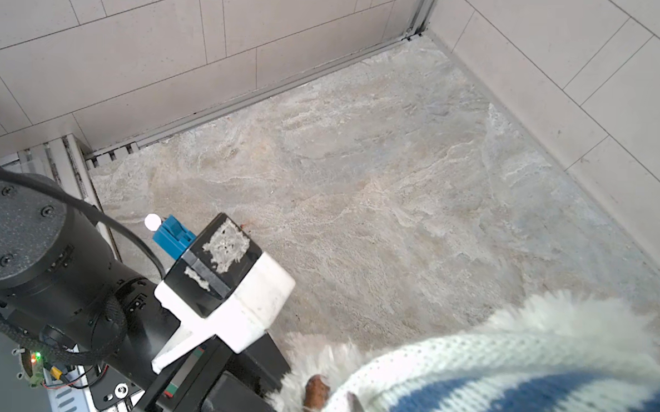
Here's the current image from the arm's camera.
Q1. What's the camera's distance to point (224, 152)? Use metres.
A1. 0.611 m.

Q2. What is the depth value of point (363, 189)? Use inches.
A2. 24.9 in.

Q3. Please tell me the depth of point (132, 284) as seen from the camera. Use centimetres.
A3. 21.7 cm.

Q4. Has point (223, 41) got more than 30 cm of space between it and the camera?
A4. Yes.

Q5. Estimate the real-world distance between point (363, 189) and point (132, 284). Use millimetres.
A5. 454 mm.

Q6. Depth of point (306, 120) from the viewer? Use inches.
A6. 26.6 in.

